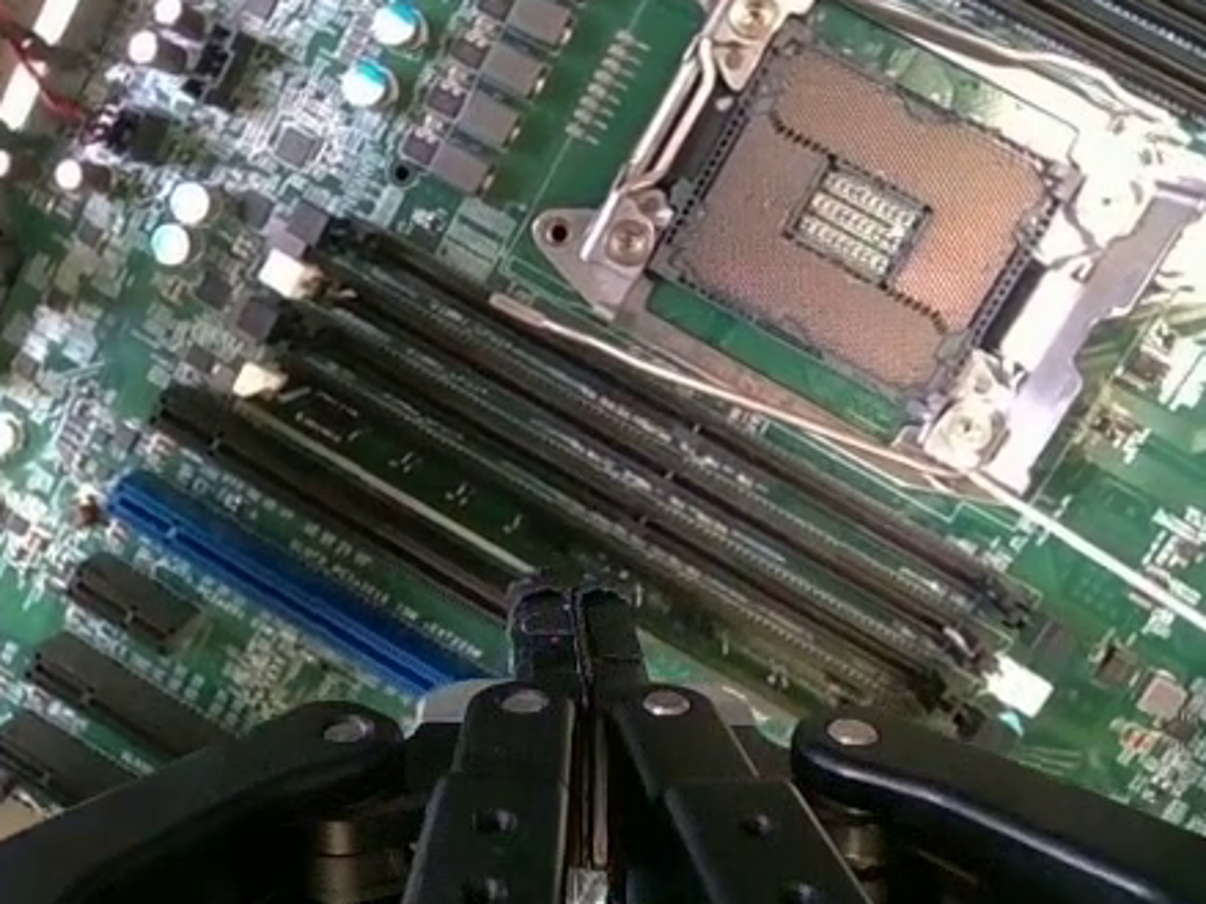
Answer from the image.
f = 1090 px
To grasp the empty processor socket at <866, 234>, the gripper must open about 2.4 in.
